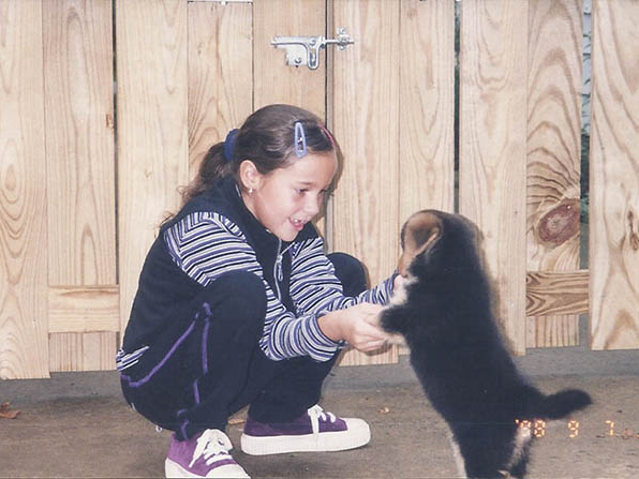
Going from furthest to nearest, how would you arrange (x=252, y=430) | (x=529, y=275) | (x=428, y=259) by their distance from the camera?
(x=529, y=275)
(x=252, y=430)
(x=428, y=259)

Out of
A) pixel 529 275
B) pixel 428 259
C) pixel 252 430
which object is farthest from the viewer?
pixel 529 275

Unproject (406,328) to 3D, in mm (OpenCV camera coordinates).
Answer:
(229, 233, 2651)

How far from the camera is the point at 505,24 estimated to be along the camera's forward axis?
12.1 feet

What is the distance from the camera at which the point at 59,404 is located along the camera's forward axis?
11.9ft

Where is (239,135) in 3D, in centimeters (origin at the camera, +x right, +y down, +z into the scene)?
(-24, -32, 307)

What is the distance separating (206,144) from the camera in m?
3.62

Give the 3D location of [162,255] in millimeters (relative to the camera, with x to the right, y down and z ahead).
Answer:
(-463, 47, 2989)

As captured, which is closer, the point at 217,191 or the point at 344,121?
the point at 217,191

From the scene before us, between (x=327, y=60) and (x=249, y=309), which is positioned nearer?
(x=249, y=309)

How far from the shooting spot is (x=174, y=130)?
3.59m

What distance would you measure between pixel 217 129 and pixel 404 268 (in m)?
1.16

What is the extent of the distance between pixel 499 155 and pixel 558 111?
0.29 m

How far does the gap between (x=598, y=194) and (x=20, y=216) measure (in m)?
2.12

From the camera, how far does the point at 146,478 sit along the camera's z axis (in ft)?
9.51

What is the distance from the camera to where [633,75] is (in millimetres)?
3789

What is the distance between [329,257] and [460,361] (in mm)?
784

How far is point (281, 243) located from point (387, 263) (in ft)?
2.31

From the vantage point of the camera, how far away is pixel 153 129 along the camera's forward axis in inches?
141

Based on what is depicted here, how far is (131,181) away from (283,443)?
3.60ft

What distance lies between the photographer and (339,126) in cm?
364

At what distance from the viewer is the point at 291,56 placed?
3588 millimetres

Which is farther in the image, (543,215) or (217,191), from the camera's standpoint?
(543,215)
